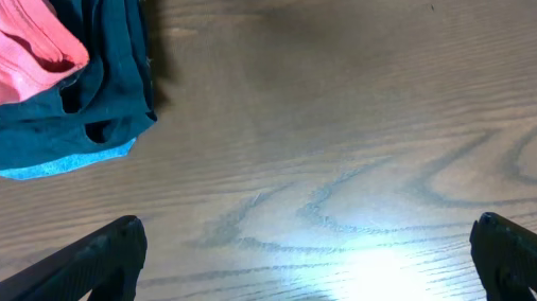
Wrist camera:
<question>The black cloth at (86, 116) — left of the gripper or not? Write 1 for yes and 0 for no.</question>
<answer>1</answer>
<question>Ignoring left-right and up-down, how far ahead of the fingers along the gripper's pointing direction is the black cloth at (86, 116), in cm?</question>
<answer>Approximately 17.5 cm.</answer>
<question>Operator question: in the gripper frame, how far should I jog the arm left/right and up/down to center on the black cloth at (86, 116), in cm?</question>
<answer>Left: 18.0 cm, down: 5.4 cm.</answer>
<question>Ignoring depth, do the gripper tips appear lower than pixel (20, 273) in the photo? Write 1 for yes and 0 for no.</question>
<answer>0.</answer>
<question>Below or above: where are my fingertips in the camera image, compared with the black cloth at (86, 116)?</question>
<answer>Below.</answer>
